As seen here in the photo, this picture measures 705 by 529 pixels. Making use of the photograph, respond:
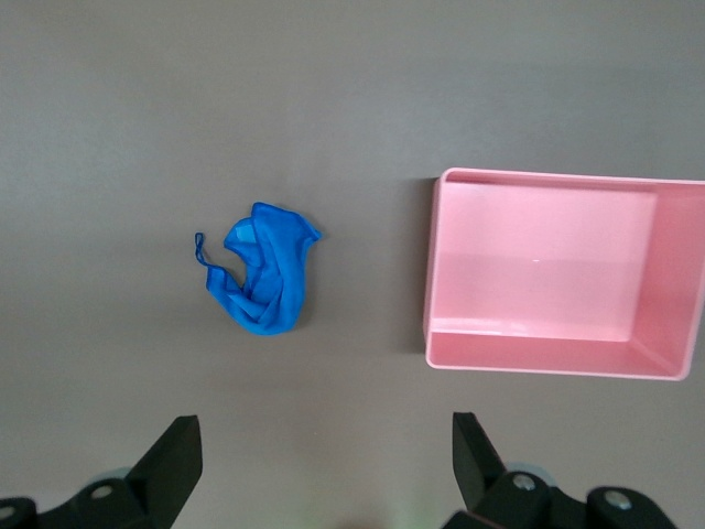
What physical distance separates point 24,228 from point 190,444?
24.91 inches

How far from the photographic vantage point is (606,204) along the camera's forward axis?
0.575 meters

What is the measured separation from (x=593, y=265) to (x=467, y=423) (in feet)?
1.784

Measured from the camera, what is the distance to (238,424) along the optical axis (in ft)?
2.157

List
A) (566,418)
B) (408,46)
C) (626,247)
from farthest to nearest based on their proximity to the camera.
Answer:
(566,418) → (626,247) → (408,46)

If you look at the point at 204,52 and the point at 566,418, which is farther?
the point at 566,418

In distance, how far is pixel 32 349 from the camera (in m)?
0.640

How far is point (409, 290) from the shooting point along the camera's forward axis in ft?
1.990

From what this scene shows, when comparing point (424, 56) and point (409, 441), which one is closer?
point (424, 56)

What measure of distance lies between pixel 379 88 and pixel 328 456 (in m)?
0.546

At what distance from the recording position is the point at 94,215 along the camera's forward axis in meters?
0.597

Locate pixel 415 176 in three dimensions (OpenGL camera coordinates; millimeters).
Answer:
(82, 121, -576)

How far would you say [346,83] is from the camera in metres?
0.554

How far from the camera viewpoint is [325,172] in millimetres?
579

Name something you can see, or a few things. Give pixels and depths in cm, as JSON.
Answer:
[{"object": "pink bin", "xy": [529, 351], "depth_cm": 57.0}]

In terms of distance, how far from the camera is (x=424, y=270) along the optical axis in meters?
0.600

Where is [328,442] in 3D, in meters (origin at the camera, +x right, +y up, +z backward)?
(-0.041, -0.274, -0.660)

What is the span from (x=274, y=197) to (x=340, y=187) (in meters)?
0.092
